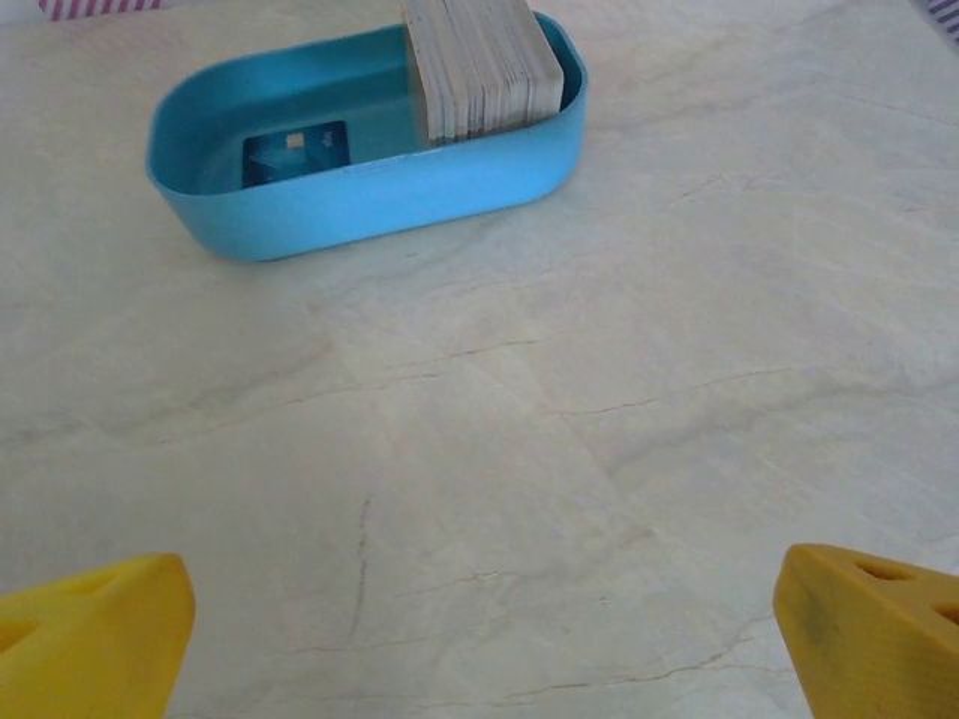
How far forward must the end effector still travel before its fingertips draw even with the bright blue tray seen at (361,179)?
17.5 cm.
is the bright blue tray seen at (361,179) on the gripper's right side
No.
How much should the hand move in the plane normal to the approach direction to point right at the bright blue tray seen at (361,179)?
4.7 cm left and 3.4 cm up.
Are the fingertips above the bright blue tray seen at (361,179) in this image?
No.
